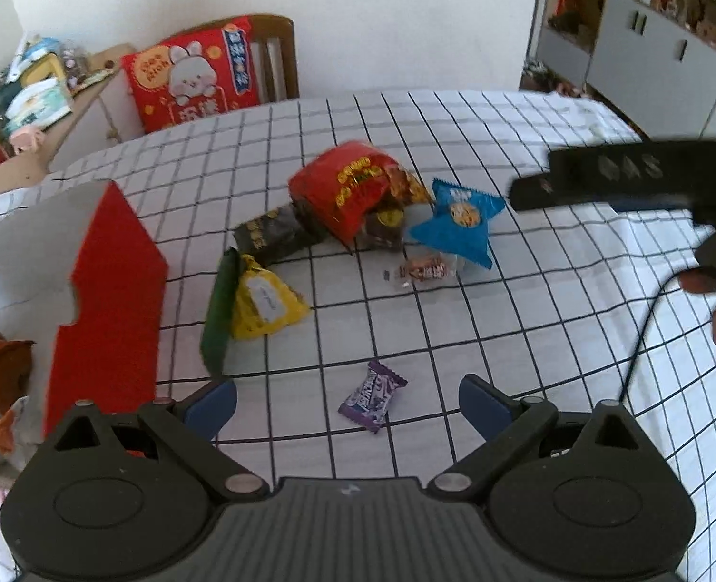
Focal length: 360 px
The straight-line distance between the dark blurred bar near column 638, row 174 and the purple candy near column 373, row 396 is 0.188 meters.
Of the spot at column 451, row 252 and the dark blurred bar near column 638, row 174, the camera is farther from the spot at column 451, row 252.
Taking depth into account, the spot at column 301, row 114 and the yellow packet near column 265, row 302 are 0.296 meters apart.
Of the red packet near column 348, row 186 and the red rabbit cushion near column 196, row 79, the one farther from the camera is the red rabbit cushion.
